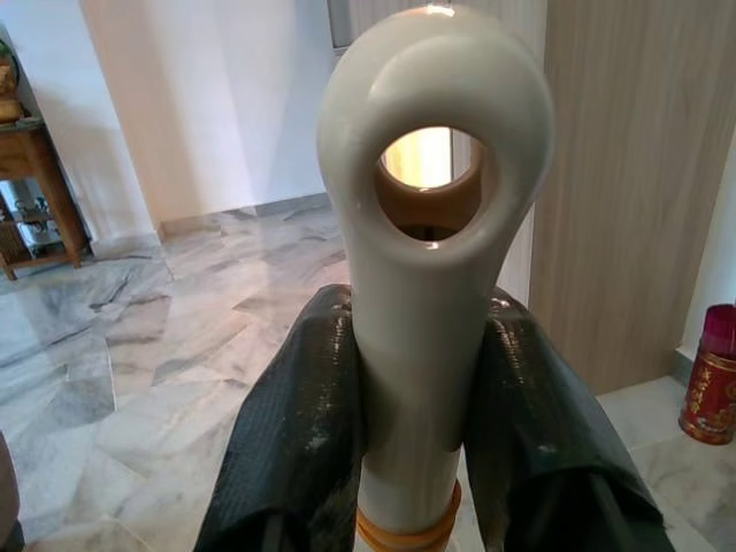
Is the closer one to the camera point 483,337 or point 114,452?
point 483,337

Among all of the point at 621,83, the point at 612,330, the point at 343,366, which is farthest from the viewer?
the point at 612,330

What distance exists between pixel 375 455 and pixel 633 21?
955mm

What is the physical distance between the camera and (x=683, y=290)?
42.30 inches

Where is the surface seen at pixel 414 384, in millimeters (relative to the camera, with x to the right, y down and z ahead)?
(6, 17, 70)

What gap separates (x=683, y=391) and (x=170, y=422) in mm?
1293

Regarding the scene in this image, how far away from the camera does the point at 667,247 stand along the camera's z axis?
1.003 m

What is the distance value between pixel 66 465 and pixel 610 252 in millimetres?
1329

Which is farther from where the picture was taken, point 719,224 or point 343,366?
point 719,224

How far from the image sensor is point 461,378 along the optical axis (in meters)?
0.073

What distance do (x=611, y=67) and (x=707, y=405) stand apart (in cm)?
70.7

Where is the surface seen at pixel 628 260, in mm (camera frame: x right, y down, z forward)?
(547, -28, 988)

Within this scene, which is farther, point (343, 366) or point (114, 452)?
point (114, 452)

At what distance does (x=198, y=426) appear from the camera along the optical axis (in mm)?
1186

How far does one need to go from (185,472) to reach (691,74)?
4.301 ft

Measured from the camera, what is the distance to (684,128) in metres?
0.887

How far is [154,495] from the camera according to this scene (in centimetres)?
101.0

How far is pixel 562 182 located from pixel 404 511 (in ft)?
2.884

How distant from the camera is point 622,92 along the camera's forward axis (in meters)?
0.829

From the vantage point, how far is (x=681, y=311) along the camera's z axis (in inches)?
43.44

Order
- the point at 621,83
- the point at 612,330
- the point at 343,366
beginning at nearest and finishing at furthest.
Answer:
1. the point at 343,366
2. the point at 621,83
3. the point at 612,330

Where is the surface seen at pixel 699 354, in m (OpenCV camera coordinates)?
(0.676, 0.167, 0.954)

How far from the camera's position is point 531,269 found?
0.936 metres
